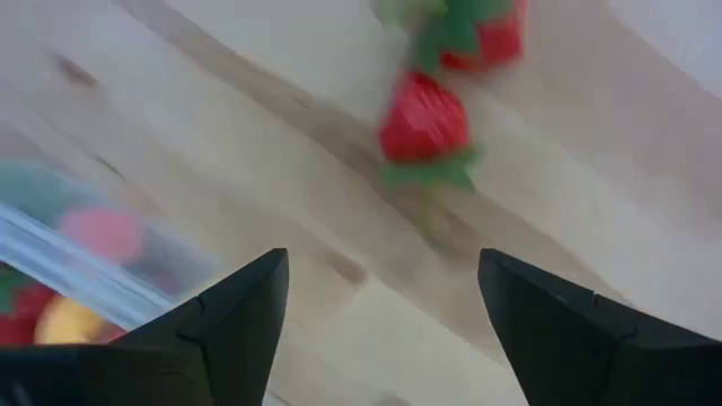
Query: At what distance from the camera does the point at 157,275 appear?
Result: 180 millimetres
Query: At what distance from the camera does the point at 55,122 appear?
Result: 167 millimetres
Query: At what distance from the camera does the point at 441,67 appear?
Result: 135 millimetres
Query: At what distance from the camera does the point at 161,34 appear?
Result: 150 millimetres
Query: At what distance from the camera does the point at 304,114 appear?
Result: 152 millimetres
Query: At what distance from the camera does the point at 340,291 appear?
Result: 171 millimetres
